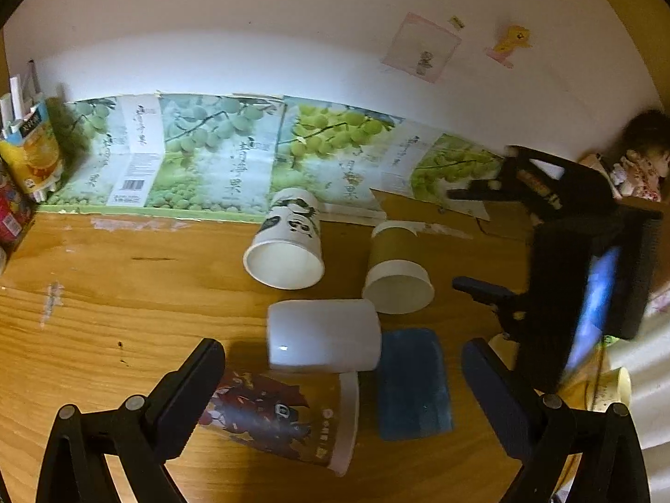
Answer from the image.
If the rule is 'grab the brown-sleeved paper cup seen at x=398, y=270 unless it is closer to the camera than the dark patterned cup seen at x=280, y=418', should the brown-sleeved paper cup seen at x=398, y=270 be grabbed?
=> yes
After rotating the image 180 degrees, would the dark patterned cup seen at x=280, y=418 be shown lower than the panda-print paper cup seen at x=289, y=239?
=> no
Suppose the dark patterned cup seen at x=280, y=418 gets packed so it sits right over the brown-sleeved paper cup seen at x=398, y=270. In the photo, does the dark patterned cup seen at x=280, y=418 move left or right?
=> right
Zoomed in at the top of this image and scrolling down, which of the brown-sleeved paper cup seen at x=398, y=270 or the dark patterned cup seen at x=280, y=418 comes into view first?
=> the brown-sleeved paper cup
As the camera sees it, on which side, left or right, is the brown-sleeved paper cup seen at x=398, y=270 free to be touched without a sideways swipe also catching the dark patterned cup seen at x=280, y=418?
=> right
